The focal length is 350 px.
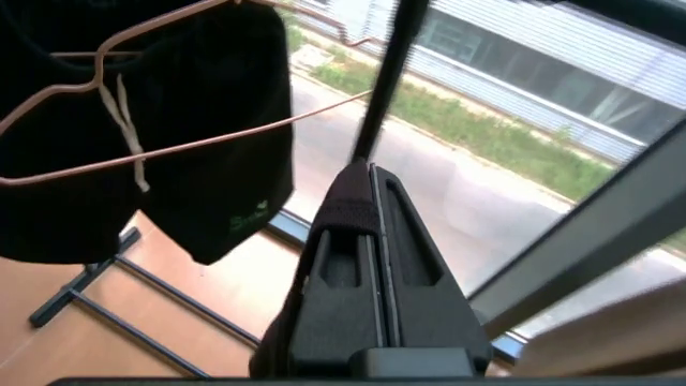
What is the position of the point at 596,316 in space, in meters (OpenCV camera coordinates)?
(0.686, 0.334, 0.945)

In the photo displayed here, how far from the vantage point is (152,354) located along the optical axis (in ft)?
3.61

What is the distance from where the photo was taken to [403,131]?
1.10 metres

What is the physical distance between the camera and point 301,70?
1.11 m

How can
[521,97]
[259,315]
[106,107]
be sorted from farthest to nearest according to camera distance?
[259,315] > [521,97] > [106,107]

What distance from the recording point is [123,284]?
121.0 cm

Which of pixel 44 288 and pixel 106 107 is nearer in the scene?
pixel 106 107

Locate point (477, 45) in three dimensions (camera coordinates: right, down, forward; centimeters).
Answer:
(33.0, -36.8, 86.2)

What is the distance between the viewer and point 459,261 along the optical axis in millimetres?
1348

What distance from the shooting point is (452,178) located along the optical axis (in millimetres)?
1123

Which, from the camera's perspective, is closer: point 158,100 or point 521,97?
point 158,100

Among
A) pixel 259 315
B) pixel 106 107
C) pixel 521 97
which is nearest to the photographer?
pixel 106 107

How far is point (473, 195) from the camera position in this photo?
1.13 meters

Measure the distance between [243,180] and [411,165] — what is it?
67.1 cm

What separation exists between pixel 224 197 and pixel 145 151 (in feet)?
0.56

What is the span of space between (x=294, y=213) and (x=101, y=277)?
73.1cm

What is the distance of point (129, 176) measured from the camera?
1.753 feet

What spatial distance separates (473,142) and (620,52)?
1.247 feet

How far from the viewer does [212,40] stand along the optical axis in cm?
42.2

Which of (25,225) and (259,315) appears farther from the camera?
(259,315)

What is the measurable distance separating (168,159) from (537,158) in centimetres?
91.2

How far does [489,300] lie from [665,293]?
0.48 m

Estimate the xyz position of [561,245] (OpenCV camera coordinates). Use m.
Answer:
(0.571, 0.134, 0.916)
